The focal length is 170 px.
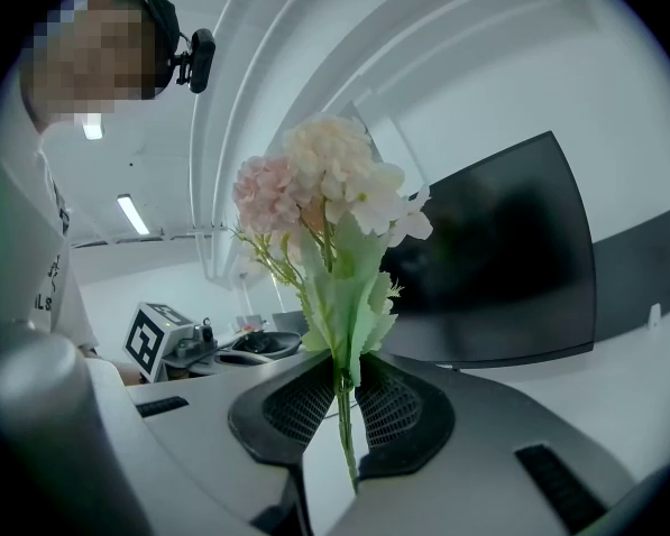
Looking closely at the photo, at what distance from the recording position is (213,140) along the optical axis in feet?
2.357

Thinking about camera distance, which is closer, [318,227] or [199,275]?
[318,227]

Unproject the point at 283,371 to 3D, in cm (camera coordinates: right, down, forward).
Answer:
(-2.4, 4.7, 6.9)

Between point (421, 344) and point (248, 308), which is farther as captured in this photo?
point (248, 308)

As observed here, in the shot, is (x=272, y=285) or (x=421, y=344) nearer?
(x=421, y=344)

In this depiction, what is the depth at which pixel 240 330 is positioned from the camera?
242.6 cm

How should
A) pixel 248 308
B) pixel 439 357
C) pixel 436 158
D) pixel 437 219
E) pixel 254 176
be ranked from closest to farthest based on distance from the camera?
1. pixel 254 176
2. pixel 437 219
3. pixel 439 357
4. pixel 436 158
5. pixel 248 308

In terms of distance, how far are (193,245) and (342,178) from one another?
14.280ft

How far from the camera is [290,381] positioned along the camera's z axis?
0.204ft

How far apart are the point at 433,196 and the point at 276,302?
191.7cm

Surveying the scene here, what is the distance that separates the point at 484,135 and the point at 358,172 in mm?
510

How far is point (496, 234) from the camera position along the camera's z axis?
0.610 ft

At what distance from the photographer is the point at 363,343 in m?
0.086

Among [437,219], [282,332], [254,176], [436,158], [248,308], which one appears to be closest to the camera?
[254,176]

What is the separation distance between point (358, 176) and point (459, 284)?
0.266 meters

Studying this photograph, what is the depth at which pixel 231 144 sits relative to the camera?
0.747m

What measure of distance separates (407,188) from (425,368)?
1.715ft

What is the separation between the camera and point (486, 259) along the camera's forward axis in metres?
0.204

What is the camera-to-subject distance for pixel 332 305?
8.6cm

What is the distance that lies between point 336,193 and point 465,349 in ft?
1.171

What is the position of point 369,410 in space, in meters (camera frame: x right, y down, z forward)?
(0.018, 0.081, 0.079)

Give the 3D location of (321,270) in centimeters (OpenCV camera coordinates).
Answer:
(-0.7, 0.1, 8.5)

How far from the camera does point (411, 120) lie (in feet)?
1.318
